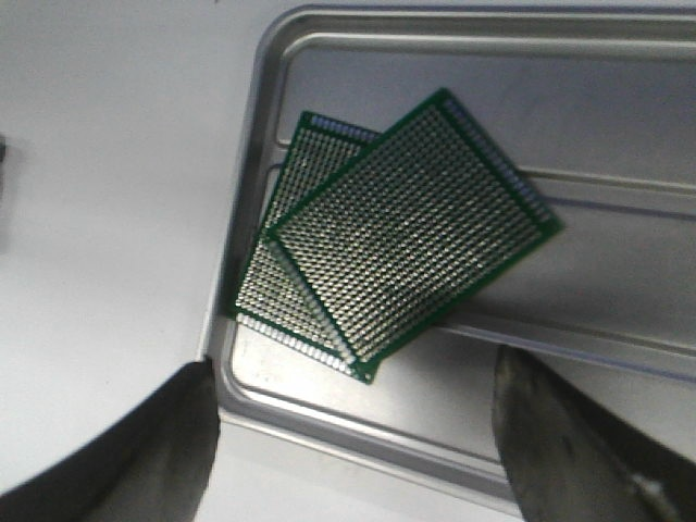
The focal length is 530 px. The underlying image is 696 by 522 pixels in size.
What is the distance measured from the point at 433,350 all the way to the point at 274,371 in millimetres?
58

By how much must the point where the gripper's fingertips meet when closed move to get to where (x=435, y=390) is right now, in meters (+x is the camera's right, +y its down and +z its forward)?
(0.026, 0.014, 0.057)

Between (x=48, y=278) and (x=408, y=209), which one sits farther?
(x=48, y=278)

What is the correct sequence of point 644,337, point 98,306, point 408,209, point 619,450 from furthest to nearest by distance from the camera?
point 98,306 → point 408,209 → point 644,337 → point 619,450

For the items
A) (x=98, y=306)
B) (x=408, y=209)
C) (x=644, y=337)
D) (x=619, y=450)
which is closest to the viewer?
(x=619, y=450)

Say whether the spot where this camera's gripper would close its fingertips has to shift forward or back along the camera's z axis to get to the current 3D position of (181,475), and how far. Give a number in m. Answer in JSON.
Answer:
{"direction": "back", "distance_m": 0.022}

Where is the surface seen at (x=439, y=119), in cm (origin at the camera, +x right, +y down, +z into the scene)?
(3.2, -4.3, 17.8)

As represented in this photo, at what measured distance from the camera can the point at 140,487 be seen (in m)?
0.079

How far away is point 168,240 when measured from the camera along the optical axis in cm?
21.6

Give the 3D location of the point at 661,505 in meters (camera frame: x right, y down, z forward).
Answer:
(0.036, 0.029, 0.062)

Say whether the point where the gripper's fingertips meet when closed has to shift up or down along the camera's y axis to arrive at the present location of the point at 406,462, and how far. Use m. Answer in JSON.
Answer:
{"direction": "down", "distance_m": 0.038}

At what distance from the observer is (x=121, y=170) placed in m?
0.226

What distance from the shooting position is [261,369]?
0.195 m

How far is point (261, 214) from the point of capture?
20.0cm

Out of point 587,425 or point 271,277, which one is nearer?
point 587,425

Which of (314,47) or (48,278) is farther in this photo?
(48,278)

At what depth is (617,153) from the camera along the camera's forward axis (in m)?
0.161

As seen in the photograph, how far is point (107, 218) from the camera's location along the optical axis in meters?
0.227

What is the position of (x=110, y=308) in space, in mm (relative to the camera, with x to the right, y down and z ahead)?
(-97, 25, 223)

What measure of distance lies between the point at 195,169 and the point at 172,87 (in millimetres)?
36

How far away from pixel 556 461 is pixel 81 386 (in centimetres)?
20.0

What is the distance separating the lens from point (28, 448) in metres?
0.231

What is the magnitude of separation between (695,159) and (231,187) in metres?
0.151

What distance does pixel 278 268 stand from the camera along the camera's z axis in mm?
195

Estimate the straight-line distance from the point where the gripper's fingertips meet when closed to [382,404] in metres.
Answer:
0.066

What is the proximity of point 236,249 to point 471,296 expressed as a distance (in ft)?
0.285
